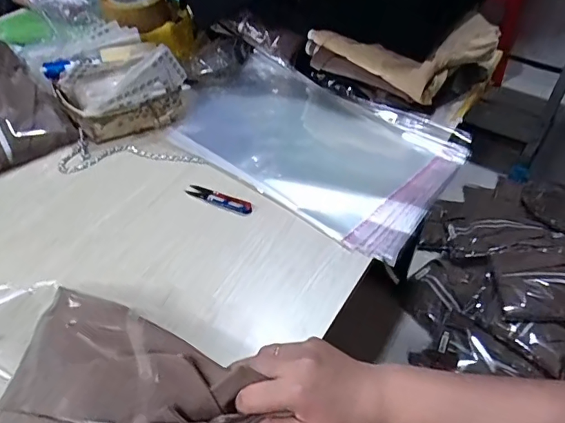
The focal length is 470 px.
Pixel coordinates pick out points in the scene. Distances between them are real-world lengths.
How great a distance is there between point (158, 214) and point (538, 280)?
3.668 feet

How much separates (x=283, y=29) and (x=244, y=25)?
72 millimetres

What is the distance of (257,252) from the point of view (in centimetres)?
65.0

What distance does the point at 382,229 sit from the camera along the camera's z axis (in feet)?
2.101

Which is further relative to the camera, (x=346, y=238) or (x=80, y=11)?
(x=80, y=11)

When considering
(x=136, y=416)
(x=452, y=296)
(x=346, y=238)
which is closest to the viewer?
(x=136, y=416)

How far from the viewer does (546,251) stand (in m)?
1.440

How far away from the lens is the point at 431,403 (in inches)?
15.06

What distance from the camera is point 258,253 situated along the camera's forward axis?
0.650 m

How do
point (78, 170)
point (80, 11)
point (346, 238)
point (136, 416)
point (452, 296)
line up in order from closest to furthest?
point (136, 416) → point (346, 238) → point (78, 170) → point (80, 11) → point (452, 296)

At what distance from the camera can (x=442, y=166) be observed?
2.413ft

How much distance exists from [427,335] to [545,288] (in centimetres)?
34.8

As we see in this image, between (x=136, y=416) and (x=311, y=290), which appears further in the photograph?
(x=311, y=290)

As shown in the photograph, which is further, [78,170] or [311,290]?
[78,170]

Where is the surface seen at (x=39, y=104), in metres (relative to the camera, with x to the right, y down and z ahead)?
(-0.395, -0.174, 0.765)

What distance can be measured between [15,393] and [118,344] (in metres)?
0.107

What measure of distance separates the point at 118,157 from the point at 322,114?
0.360 meters

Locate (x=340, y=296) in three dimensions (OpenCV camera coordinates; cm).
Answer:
(7.8, 11.3, 63.1)

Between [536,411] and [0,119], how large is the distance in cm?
77.8

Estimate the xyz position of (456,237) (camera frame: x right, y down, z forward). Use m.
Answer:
(0.575, 0.086, 1.561)

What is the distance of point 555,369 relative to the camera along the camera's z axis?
3.974 ft

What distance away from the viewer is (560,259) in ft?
4.529

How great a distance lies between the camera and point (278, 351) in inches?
16.33
